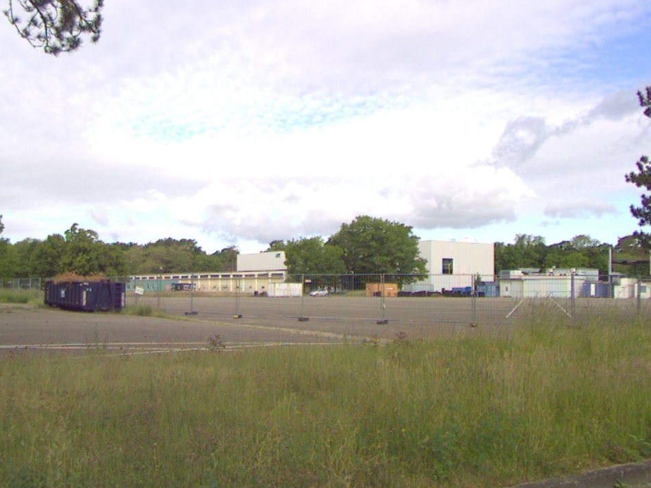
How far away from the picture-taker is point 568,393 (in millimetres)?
7535

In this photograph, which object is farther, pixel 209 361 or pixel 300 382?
pixel 209 361

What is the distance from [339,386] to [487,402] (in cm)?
169

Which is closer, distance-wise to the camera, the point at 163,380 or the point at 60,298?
the point at 163,380

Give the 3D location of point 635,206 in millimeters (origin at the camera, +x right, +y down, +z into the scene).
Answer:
(14132, -1620, 34623)

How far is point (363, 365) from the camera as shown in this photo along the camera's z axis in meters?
9.72

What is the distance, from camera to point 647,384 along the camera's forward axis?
7748mm

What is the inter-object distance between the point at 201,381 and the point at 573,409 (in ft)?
12.9

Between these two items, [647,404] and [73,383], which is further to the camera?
[647,404]

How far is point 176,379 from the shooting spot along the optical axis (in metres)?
7.91

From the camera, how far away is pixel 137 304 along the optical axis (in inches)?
1281

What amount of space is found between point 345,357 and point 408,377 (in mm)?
1325

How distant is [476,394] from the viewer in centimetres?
784

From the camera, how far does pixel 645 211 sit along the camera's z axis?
33.9 m

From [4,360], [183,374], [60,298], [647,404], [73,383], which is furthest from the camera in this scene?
[60,298]

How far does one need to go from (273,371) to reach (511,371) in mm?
2771

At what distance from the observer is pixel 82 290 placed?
3311 cm

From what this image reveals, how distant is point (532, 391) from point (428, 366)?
126 cm

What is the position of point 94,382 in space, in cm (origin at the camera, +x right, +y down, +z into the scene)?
(-268, 155, 747)

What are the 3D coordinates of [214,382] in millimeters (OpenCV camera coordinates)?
(-1309, 1559, 7756)

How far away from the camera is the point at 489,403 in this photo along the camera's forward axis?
676cm

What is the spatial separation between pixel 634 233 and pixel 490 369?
26.2 metres

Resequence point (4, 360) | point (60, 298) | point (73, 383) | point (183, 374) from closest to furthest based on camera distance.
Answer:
point (73, 383) → point (183, 374) → point (4, 360) → point (60, 298)
